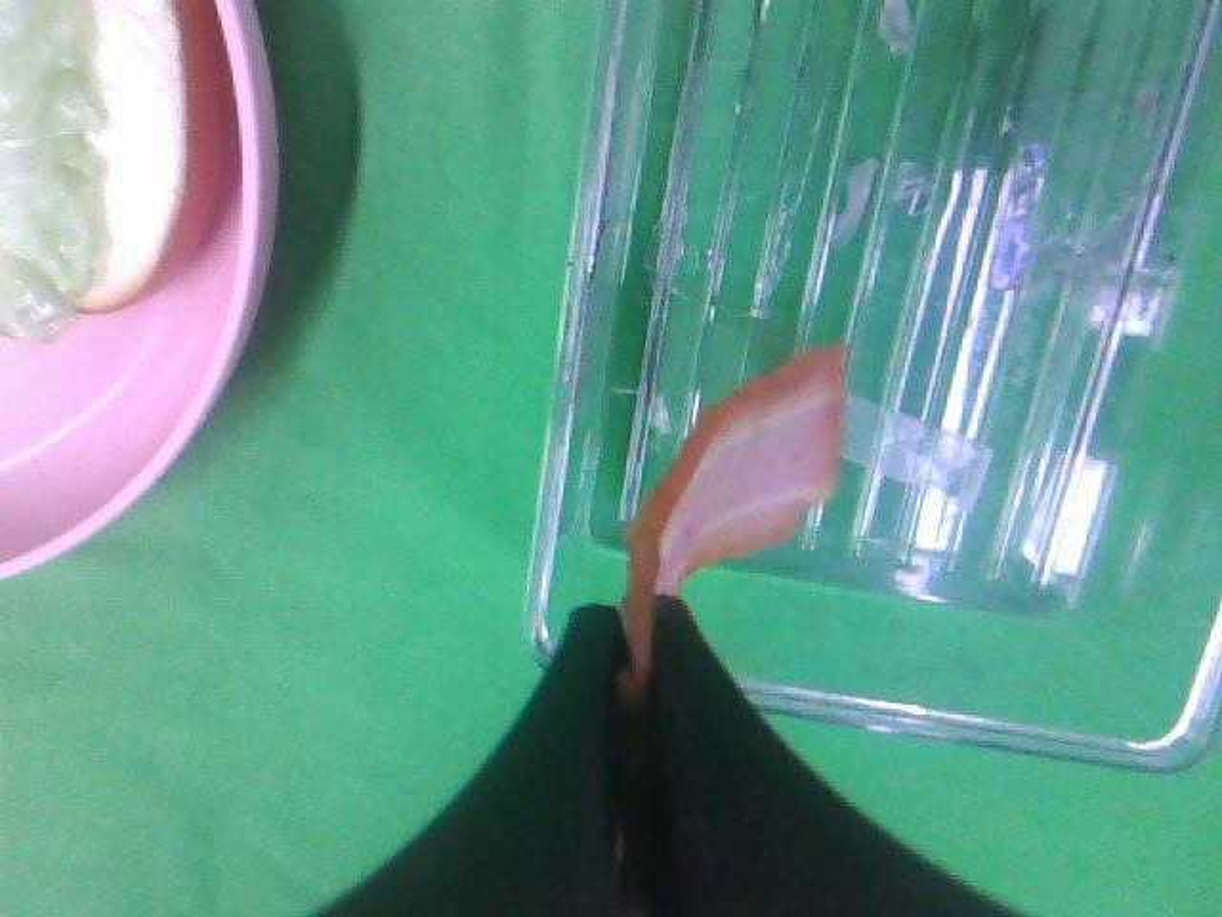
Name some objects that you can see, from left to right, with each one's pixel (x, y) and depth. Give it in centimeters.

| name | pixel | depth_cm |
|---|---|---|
| pink bowl | [90, 419] | 22.1 |
| clear plastic tray | [1005, 213] | 20.5 |

